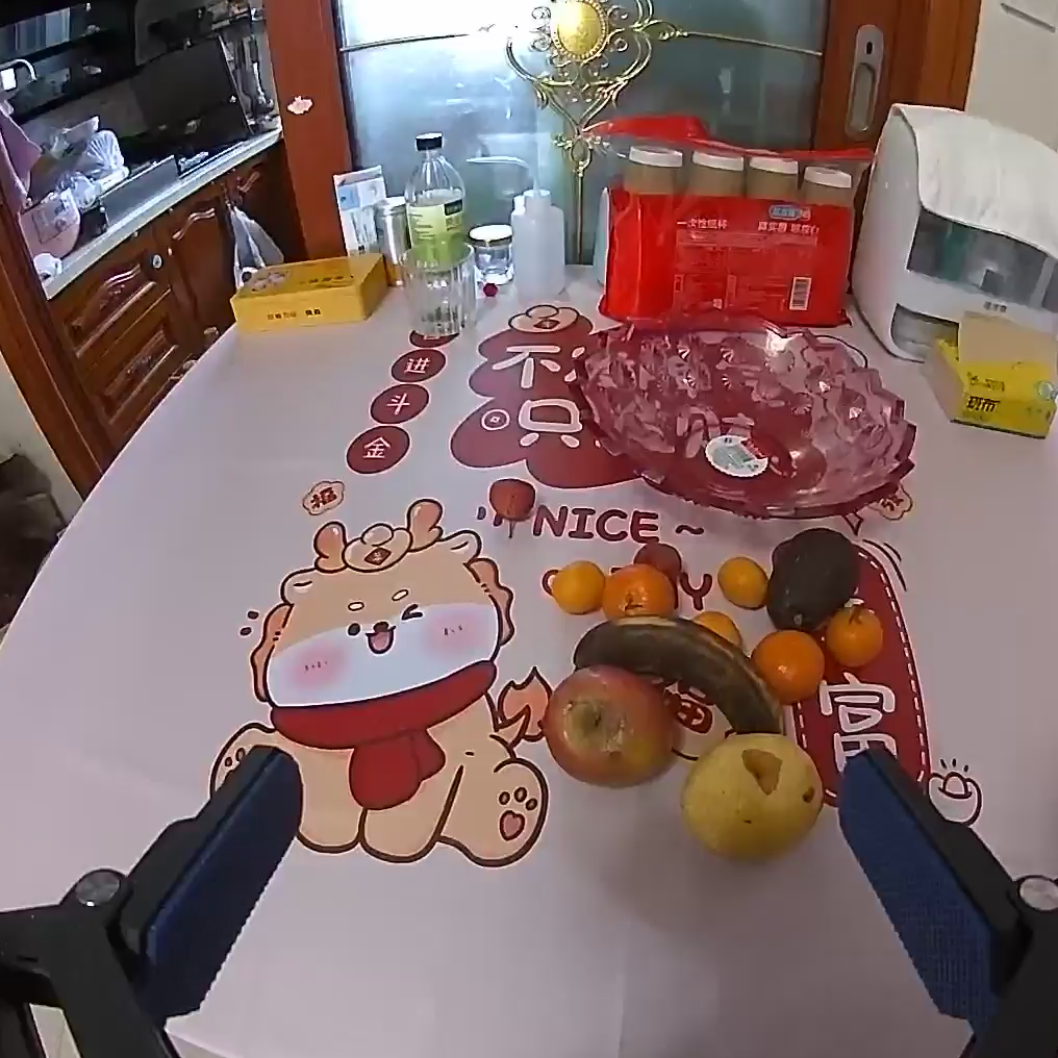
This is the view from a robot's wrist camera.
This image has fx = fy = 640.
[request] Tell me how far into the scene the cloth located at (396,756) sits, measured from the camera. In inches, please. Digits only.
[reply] 14.1
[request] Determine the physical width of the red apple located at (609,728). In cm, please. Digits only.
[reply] 6.9
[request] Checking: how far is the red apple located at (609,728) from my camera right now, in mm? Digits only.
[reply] 316
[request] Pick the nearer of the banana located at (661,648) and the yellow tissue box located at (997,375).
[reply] banana
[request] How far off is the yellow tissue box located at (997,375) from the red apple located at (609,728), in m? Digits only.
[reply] 0.563
